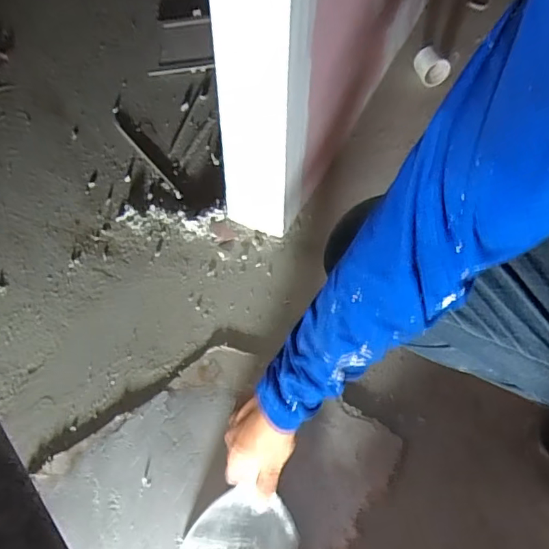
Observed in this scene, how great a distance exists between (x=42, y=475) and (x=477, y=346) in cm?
54.3

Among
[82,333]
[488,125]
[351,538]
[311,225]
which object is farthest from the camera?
[311,225]

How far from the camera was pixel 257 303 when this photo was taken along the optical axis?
773 millimetres

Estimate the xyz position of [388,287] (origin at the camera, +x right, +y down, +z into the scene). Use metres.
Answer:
(0.085, 0.012, 0.368)

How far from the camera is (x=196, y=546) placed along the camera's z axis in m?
0.534

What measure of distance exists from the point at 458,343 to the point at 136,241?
0.591m

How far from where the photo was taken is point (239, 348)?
71.8 cm

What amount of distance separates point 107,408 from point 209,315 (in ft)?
0.677

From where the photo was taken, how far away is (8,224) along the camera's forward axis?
888mm

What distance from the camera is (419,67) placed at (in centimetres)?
113.3

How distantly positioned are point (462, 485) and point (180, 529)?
35.8cm

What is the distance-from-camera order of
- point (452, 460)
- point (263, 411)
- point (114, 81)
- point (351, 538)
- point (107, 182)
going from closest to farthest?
point (263, 411)
point (351, 538)
point (452, 460)
point (107, 182)
point (114, 81)

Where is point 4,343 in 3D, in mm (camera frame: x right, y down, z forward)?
(-417, 107, 729)

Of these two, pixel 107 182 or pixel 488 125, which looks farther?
pixel 107 182

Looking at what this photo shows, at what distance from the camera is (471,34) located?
1322 millimetres

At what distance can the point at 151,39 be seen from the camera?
4.189 ft

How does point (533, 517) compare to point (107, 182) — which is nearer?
point (533, 517)

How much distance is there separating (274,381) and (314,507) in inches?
8.61

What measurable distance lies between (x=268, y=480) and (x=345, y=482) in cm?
12.9

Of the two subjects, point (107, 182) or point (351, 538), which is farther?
point (107, 182)

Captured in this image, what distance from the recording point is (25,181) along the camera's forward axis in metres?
0.960

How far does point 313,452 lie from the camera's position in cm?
61.5

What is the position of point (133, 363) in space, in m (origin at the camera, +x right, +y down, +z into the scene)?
(-0.210, 0.133, 0.702)
